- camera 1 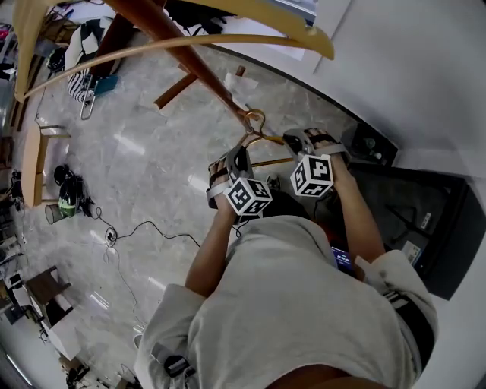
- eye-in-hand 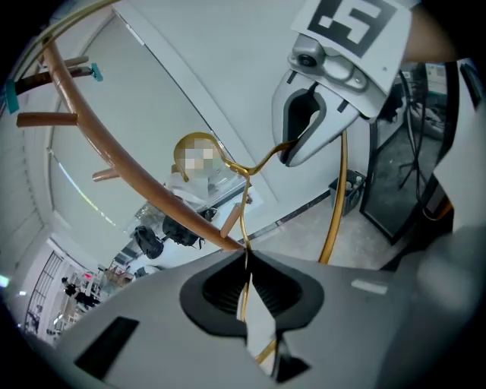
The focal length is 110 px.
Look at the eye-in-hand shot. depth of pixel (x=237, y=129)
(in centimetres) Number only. 56.8
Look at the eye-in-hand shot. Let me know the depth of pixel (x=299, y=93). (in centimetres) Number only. 9.2
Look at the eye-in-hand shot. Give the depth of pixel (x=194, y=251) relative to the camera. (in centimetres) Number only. 111.4
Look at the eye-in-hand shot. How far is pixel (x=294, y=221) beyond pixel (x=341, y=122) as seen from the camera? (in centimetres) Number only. 94.4
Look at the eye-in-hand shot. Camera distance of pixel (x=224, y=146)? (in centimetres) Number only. 60.1
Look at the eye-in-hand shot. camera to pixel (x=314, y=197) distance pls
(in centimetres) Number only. 95.5
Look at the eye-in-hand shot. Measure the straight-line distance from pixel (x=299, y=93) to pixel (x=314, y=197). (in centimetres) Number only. 105.1
